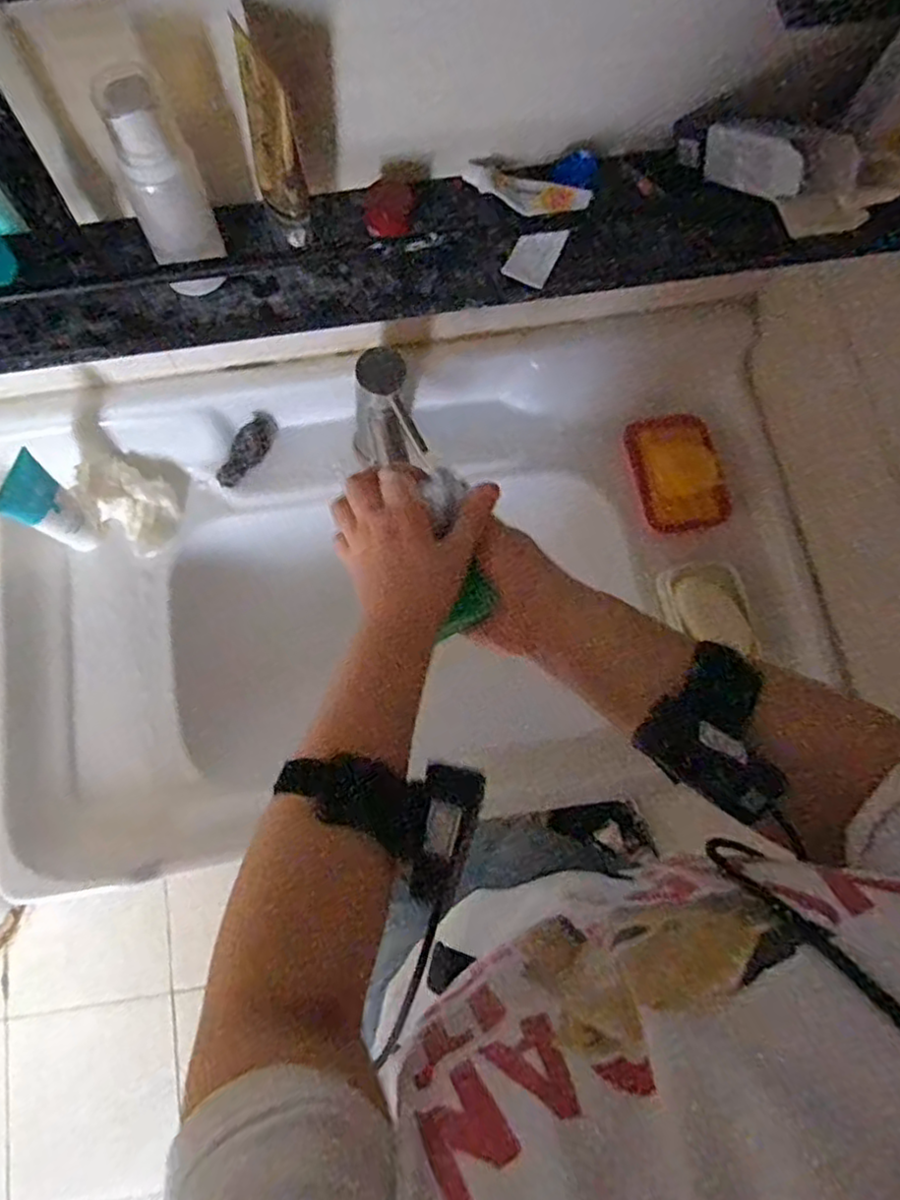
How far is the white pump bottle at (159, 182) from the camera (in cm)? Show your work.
Opposite edges: (118, 66), (206, 296)
Actual size ~ 14.3 cm
Size in pixels = sqrt((206 - 118)**2 + (296 - 66)**2) = 246 px
Focal length ~ 680 px
Distance = focal length * actual size / size in pixels = 680 * 14.3 / 246 = 39.5 cm
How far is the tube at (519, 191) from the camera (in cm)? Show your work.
Opposite edges: (460, 173), (588, 208)
Actual size ~ 8.9 cm
Size in pixels = sqrt((588 - 460)**2 + (208 - 173)**2) = 133 px
Distance = focal length * actual size / size in pixels = 680 * 8.9 / 133 = 45.5 cm
